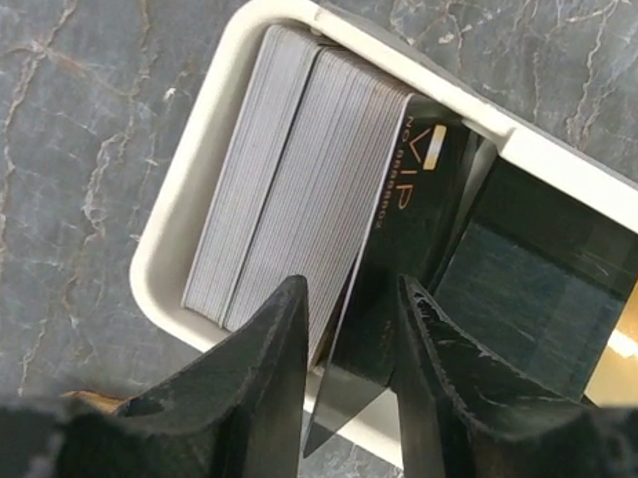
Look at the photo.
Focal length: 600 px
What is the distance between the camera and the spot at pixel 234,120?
0.153 meters
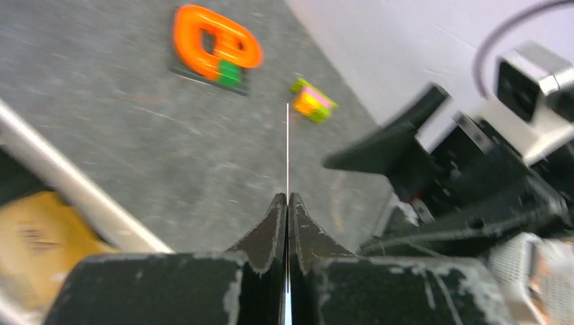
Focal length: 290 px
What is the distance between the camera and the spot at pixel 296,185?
0.480 meters
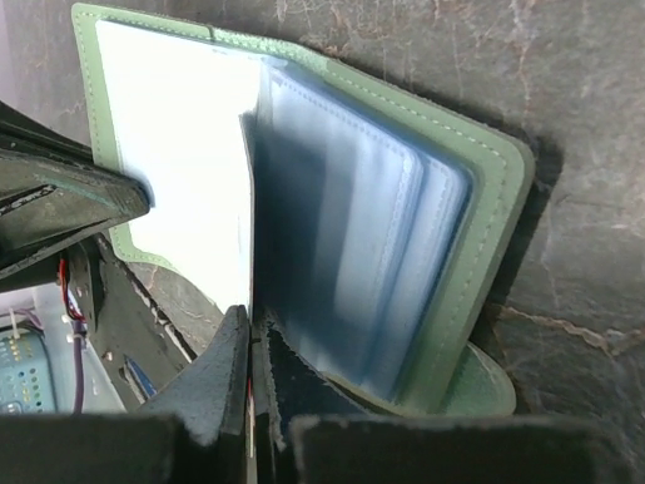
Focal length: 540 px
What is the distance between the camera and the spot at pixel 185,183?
0.178 meters
